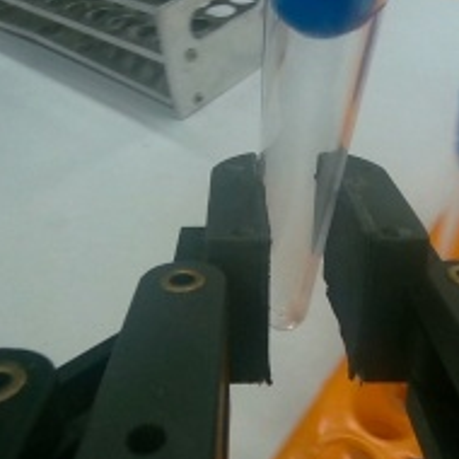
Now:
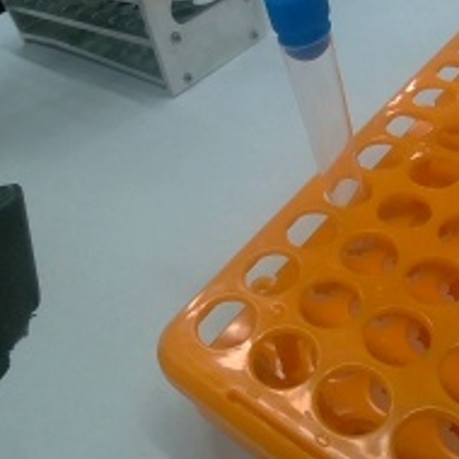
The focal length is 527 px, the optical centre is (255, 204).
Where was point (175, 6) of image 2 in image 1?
[193, 18]
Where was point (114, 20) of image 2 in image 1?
[116, 25]
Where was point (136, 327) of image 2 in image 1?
hidden
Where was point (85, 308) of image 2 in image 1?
hidden
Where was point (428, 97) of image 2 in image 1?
out of view
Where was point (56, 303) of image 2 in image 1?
hidden
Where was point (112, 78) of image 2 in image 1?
[104, 87]
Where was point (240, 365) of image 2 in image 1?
out of view
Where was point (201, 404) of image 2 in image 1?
out of view
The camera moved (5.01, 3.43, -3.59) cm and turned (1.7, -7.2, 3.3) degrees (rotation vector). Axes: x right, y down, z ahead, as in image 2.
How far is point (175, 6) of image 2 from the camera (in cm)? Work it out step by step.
In image 1: (193, 18)
Lens distortion: small
Corrected for the turn = (193, 18) rotated by (-1.7, 7.2, -3.3) degrees = (250, 39)
Parallax in x = 250 - 175 = 75 px
Pixels from centre = 250 - 255 = -5 px
Depth = (focal length * move right - pixels from centre * move ahead) / parallax = (527 * 5.01 - (-5) * (-3.59)) / 75 = (2640.27 - 17.95) / 75 = 2622.32 / 75 = 35.0 cm
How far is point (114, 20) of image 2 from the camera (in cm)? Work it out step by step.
In image 1: (116, 25)
Lens distortion: small
Corrected for the turn = (116, 25) rotated by (-1.7, 7.2, -3.3) degrees = (177, 53)
Parallax in x = 177 - 114 = 63 px
Pixels from centre = 177 - 255 = -78 px
Depth = (focal length * move right - pixels from centre * move ahead) / parallax = (527 * 5.01 - (-78) * (-3.59)) / 63 = (2640.27 - 280.02) / 63 = 2360.25 / 63 = 37.5 cm
